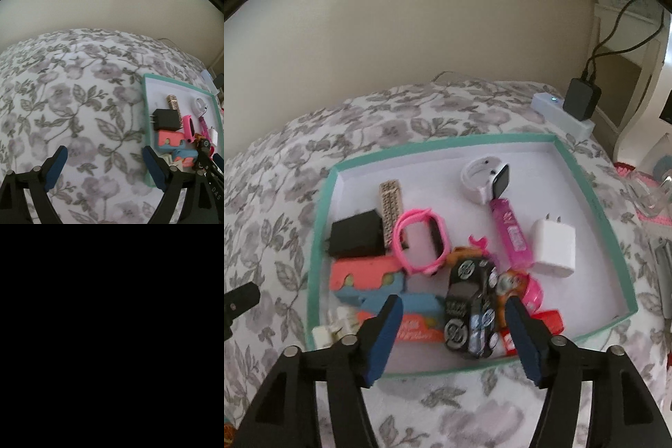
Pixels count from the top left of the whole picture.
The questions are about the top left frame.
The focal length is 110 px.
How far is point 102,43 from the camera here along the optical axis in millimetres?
308

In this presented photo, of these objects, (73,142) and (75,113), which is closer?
(73,142)

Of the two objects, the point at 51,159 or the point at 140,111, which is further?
the point at 140,111

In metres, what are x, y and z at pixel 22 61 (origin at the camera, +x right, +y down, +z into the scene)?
(-0.344, -0.209, 0.270)

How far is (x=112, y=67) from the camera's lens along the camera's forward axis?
0.256 meters

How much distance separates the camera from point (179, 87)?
248 mm

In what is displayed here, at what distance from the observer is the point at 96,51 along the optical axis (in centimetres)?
28.5

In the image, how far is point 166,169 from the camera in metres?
0.068

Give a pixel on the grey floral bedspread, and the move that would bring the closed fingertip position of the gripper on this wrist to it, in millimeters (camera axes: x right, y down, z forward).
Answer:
(56,96), offset (-115, -79, 88)

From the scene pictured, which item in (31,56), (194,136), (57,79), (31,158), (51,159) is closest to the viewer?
(51,159)

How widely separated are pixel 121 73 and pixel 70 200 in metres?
0.305

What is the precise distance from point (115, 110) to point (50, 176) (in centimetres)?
17.2

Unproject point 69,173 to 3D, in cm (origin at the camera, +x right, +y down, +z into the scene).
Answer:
(-7.5, 11.0, 15.7)

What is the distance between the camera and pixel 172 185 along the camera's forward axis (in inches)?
1.99

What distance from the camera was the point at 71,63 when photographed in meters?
0.259

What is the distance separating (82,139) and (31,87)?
208 mm

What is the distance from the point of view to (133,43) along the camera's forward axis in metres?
0.326

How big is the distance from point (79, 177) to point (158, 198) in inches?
6.44
